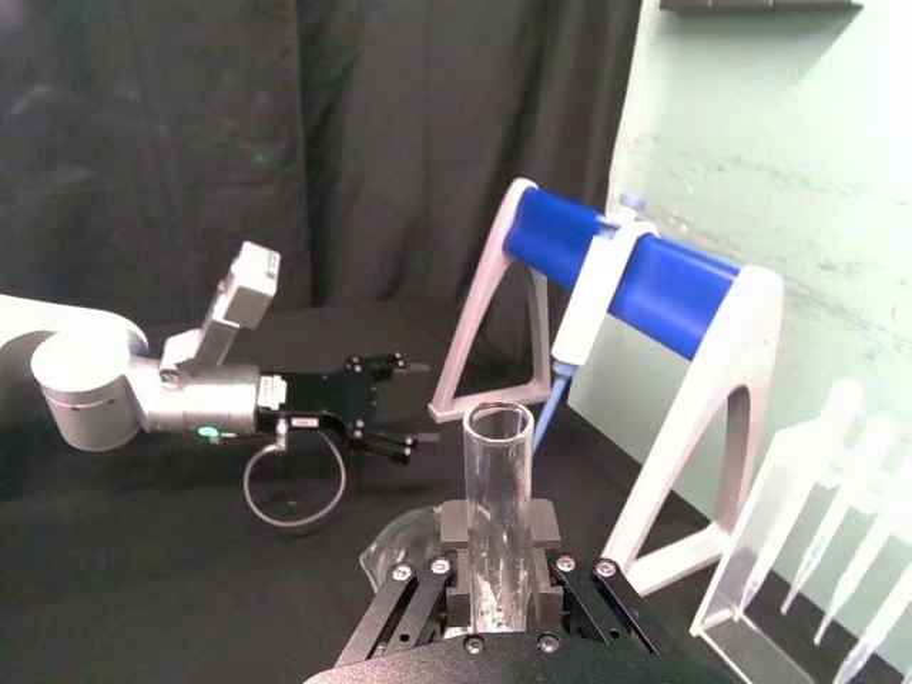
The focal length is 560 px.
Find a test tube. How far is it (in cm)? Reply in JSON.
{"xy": [499, 428], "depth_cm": 14.0}
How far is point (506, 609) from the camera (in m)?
0.141
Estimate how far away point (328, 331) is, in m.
0.828
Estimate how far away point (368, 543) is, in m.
0.477
